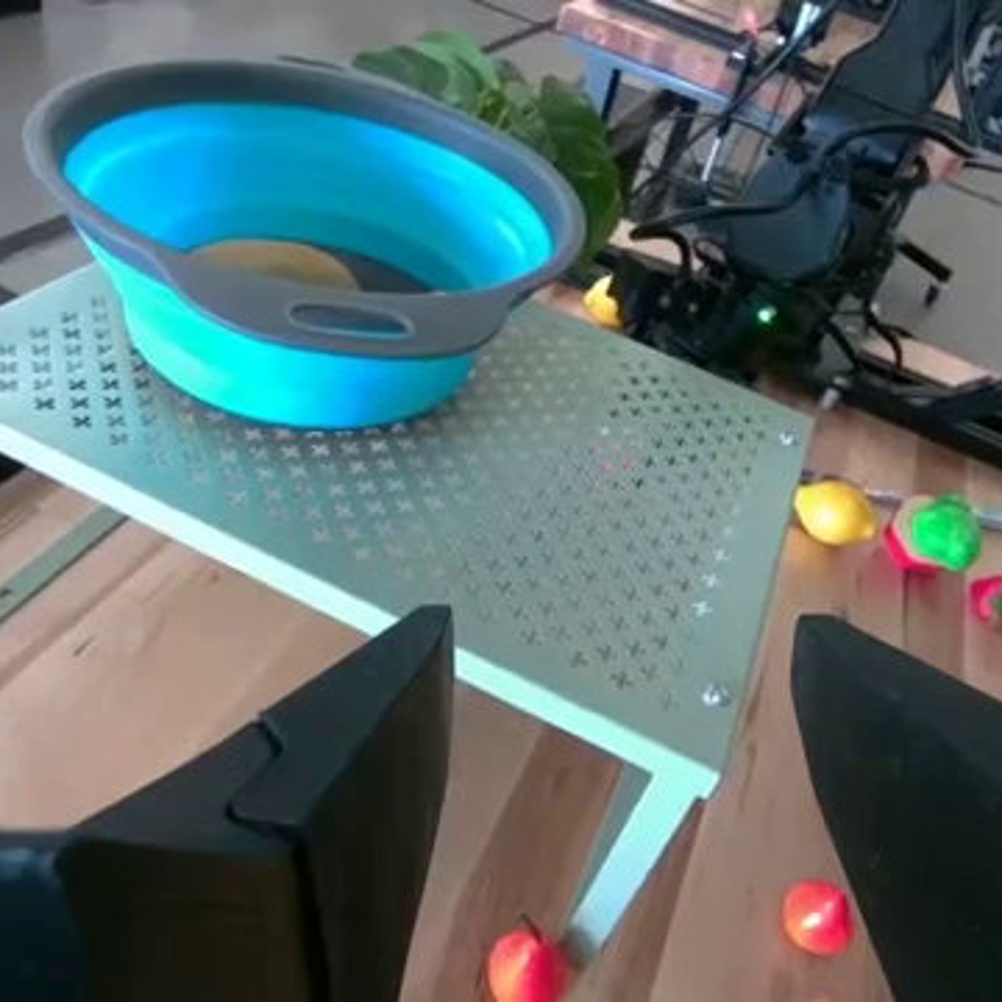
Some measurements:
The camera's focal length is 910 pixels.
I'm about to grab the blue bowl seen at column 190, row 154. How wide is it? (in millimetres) That'd be about 162 millimetres.
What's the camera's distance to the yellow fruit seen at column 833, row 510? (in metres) The depth is 0.602 metres.
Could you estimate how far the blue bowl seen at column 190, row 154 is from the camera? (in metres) The depth is 0.380 metres.
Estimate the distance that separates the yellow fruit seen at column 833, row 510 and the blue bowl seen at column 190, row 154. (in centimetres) Straight line: 43.7 centimetres.
